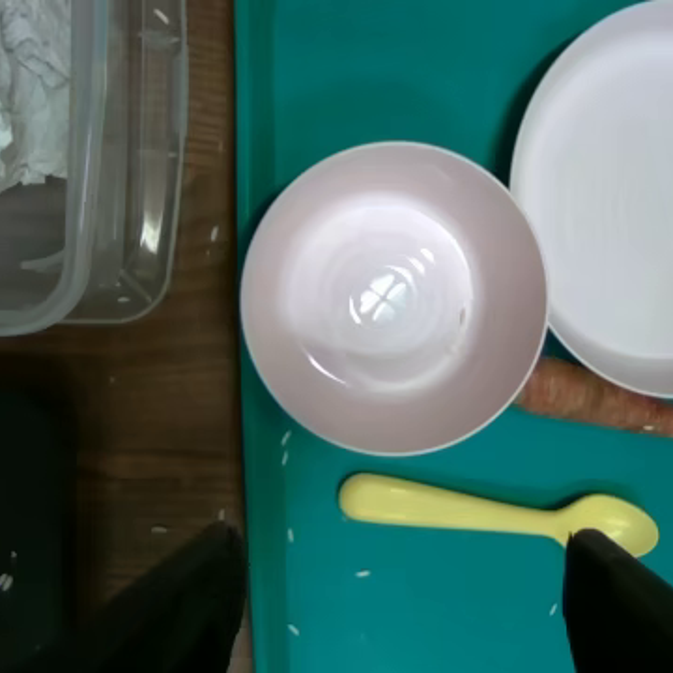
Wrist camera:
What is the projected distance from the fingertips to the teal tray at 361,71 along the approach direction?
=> 8.7 in
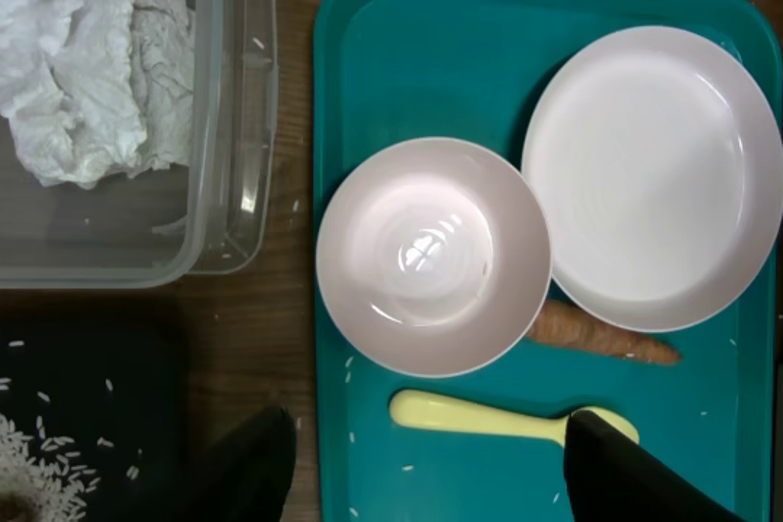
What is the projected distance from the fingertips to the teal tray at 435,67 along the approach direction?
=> 9.0 in
